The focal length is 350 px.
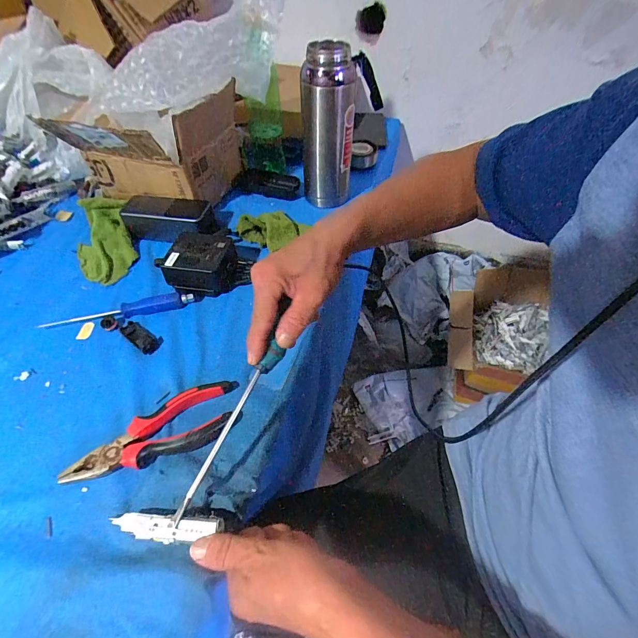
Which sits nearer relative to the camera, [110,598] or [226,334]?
[110,598]

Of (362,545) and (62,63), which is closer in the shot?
(362,545)

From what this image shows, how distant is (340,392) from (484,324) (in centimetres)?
46.6

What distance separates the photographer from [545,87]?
70.4 centimetres

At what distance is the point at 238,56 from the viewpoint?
18.96 inches

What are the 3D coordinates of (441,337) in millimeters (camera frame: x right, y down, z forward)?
(375, 56, 1062)

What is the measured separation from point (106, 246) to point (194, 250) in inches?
6.61

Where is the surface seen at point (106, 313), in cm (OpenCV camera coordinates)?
(-27.1, -0.8, 44.3)

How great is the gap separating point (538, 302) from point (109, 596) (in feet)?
3.716

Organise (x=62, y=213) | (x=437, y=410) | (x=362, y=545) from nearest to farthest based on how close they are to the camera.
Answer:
1. (x=362, y=545)
2. (x=62, y=213)
3. (x=437, y=410)

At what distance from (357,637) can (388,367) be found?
0.877 metres

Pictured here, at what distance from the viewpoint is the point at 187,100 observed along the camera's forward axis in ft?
1.614

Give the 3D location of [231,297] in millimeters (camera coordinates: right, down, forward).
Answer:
(-118, -30, 466)

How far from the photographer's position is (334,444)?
960 mm

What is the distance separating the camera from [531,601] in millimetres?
288

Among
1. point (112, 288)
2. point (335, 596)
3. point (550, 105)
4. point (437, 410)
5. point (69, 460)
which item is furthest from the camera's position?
point (437, 410)

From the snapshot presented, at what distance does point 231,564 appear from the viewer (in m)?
0.256

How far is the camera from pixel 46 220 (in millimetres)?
585

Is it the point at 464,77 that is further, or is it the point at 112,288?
the point at 464,77

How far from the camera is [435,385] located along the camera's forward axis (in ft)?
3.396

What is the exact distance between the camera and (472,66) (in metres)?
0.718

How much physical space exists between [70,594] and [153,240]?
444 mm

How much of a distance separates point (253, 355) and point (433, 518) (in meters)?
0.293
